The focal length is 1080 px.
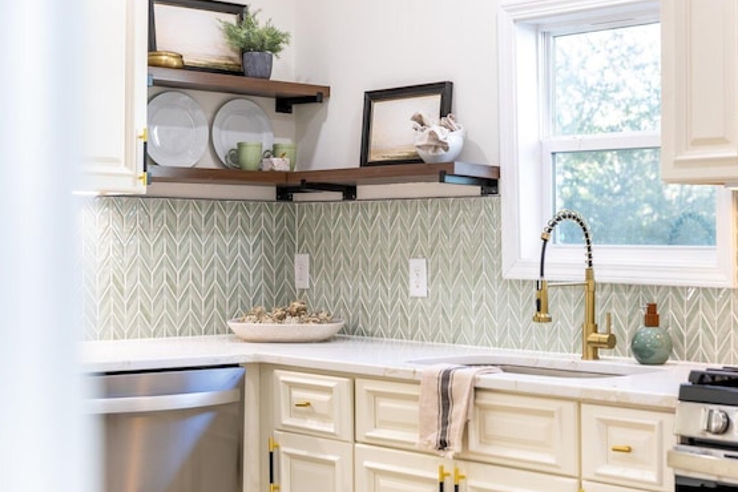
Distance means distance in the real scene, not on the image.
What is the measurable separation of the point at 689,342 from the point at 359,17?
171 cm

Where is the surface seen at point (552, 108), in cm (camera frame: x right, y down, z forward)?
(59, -44, 347)

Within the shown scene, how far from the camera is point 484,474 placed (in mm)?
2744

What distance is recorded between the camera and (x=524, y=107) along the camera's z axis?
343 centimetres

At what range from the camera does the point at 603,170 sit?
3.34m

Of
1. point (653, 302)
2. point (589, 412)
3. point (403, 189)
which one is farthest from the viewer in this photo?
point (403, 189)

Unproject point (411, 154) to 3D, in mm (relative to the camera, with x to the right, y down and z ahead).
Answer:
(144, -307, 3638)

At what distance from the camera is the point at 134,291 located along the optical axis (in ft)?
12.3

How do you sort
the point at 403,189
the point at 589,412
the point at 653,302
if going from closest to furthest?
the point at 589,412, the point at 653,302, the point at 403,189

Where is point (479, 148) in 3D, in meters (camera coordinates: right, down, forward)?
(0.36, -0.32, 3.54)

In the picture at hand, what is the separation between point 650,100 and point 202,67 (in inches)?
61.6

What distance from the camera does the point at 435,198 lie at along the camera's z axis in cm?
365

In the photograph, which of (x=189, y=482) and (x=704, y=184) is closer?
(x=704, y=184)

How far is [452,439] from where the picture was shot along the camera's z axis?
2.75 meters

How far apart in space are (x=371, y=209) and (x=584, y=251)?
0.85 metres

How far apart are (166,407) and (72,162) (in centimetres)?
281

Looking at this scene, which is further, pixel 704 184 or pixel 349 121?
pixel 349 121

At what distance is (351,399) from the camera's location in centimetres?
306

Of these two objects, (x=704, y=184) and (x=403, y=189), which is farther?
(x=403, y=189)

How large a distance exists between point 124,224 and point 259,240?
0.56 metres

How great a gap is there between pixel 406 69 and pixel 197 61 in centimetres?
74

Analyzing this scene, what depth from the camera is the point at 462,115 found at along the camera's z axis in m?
3.58

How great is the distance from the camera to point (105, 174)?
3.22 m
